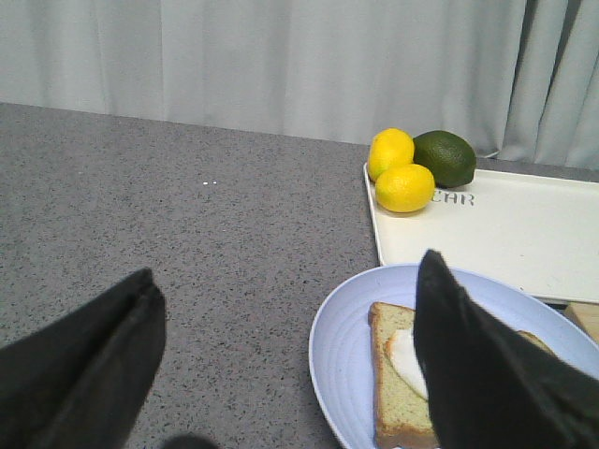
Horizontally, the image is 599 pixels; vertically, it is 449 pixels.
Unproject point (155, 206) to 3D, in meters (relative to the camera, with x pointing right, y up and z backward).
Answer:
(-0.159, -0.003, -0.506)

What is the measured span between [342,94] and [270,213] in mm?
263

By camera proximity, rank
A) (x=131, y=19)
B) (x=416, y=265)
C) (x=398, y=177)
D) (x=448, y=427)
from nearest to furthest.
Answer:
(x=448, y=427) → (x=416, y=265) → (x=398, y=177) → (x=131, y=19)

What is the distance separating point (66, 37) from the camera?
0.655 metres

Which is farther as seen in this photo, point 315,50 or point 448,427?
point 315,50

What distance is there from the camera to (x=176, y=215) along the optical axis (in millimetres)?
495

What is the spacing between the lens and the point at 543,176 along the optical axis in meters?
0.695

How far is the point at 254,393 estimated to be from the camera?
0.320 m

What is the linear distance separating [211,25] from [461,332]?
0.632 m

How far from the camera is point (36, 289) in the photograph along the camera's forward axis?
1.252ft

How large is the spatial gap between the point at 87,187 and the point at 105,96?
22.8cm

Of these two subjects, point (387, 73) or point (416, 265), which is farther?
point (387, 73)

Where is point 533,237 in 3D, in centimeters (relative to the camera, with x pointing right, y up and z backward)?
(27.1, -3.9, -53.8)

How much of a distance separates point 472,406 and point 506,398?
0.011 meters

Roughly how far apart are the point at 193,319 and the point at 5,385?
32.1 cm

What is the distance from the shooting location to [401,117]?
2.319 feet

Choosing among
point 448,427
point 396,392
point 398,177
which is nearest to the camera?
point 448,427

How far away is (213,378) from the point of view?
32.7cm

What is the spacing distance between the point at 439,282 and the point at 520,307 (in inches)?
13.28

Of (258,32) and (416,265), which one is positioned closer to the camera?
(416,265)

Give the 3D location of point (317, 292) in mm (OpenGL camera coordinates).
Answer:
(16, -80, -415)

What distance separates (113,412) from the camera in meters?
0.084

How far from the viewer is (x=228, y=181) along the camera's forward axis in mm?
571
